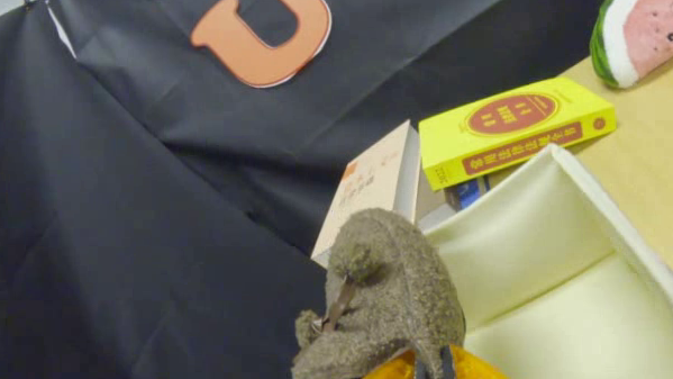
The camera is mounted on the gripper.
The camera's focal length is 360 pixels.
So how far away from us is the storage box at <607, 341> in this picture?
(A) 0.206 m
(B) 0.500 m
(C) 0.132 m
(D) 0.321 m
(A) 0.206 m
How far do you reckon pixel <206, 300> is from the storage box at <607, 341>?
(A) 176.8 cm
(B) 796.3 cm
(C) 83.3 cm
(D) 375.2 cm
(C) 83.3 cm
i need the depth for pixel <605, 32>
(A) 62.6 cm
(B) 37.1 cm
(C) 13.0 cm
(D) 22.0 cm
(B) 37.1 cm
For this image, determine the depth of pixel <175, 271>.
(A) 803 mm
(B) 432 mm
(A) 803 mm
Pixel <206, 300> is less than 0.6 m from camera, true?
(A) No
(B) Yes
(A) No
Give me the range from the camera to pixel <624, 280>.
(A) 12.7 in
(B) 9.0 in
(B) 9.0 in
